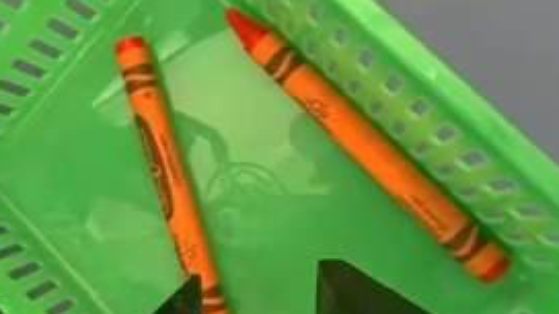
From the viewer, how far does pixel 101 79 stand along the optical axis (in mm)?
182

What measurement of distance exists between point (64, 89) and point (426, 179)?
0.328 ft

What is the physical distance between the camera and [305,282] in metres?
0.176

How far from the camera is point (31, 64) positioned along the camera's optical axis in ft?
0.556

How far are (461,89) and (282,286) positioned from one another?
0.082m

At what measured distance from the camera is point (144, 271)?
18.1 cm

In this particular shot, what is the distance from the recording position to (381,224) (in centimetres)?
17.4

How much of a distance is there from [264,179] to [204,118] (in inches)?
0.91

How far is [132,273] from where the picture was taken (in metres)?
0.181

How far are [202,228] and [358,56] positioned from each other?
0.225 ft

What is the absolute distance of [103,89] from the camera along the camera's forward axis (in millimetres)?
182

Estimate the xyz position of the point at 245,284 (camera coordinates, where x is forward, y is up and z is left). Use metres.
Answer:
(0.178, -0.034, 0.010)

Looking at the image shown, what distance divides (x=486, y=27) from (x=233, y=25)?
0.205ft

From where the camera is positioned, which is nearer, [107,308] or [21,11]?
[21,11]

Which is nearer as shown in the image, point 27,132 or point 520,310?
point 520,310

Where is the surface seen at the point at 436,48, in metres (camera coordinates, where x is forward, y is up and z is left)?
(0.174, 0.027, -0.038)

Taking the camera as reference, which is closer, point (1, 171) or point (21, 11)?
point (21, 11)

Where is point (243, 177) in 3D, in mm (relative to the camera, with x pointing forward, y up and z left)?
(178, -6, 10)

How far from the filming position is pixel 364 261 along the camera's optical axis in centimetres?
17.4

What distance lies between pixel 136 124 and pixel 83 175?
22 millimetres

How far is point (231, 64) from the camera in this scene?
17.8 cm
